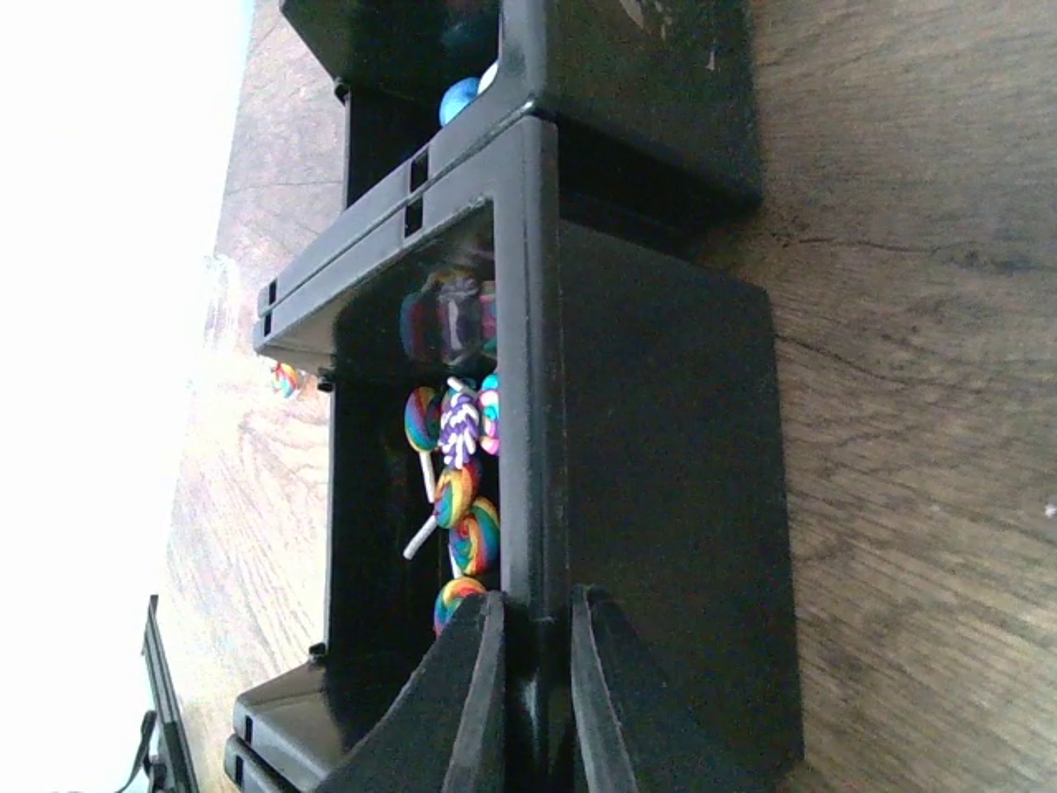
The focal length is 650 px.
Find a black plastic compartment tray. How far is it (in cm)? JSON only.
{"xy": [644, 478], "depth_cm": 10.8}
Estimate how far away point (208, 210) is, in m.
0.686
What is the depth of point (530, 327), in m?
0.091
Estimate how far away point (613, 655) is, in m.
0.071
